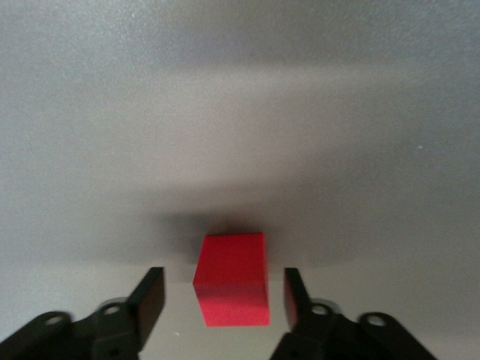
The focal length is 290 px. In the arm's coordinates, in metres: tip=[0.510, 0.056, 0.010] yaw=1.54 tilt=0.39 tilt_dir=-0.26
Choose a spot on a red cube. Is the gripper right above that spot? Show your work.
Red cube: pixel (233, 279)
Spot straight below the gripper: (224, 293)
Gap right in the picture ~ 0.008 m
Gap up in the picture ~ 0.028 m
Picture right, in the arm's axes = (cos(yaw), sin(yaw)) = (cos(1.54), sin(1.54)) = (0.031, 1.000)
Picture up, in the arm's axes = (-sin(yaw), cos(yaw)) = (-1.000, 0.031)
Move = gap right * picture right + gap up * picture up = 0.008 * (0.031, 1.000) + 0.028 * (-1.000, 0.031) = (-0.028, 0.009) m
Target = tip + move = (0.510, 0.056) + (-0.028, 0.009) = (0.482, 0.065) m
Length of the move = sqrt((-0.028)**2 + 0.009**2) = 0.029 m
Lined up (within 0.02 m)? 0.029 >= 0.02, so no
